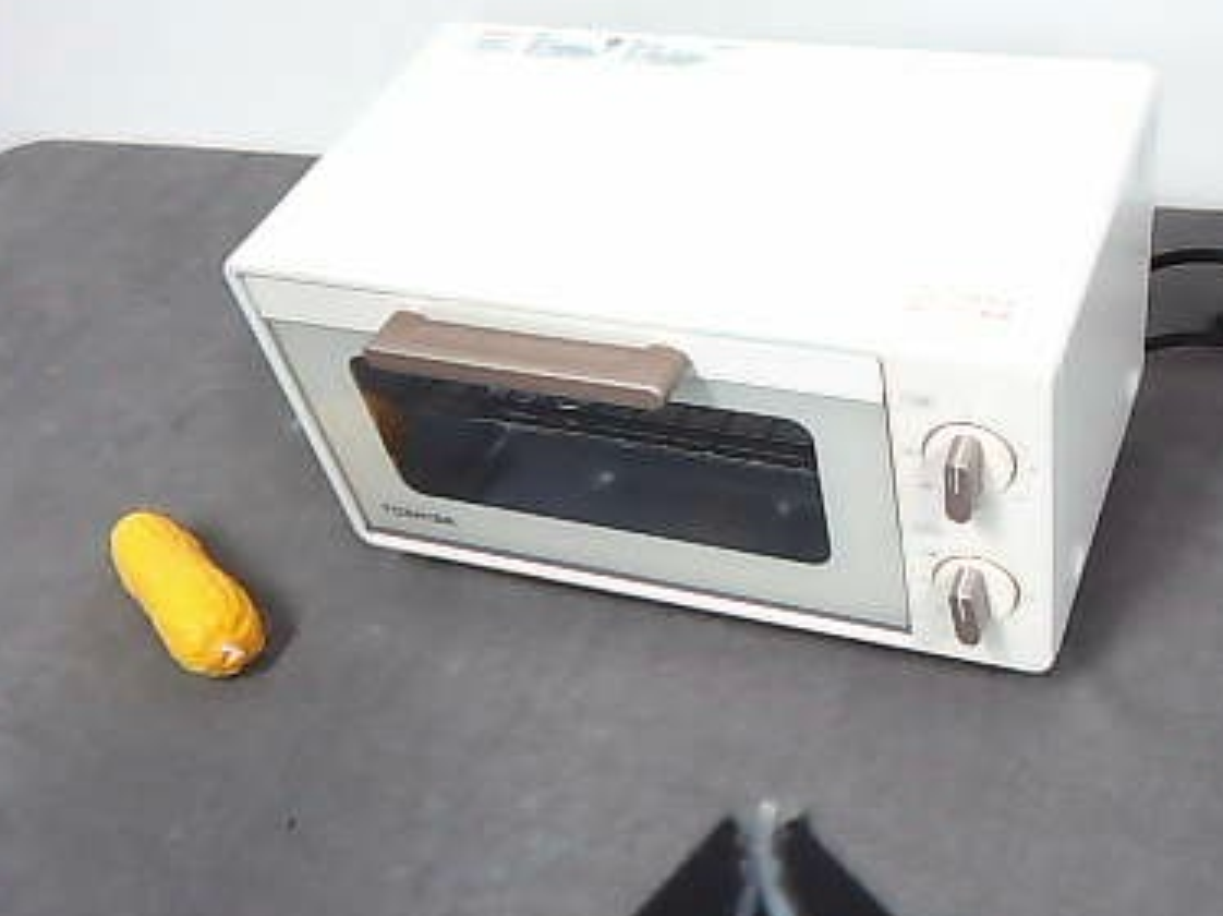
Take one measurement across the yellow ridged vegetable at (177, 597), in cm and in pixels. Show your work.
True span ≈ 4.2 cm
Edge pixels: (150, 623), (215, 563)
Span in pixels = √((215 - 150)² + (623 - 563)²) = 88 px
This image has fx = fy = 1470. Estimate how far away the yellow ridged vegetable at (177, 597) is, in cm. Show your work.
Distance = focal length · true span / span in pixels = 1470 · 4.2 / 88 = 70.2 cm
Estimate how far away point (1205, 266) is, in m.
0.863
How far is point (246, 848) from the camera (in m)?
0.667
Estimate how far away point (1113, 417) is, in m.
0.673
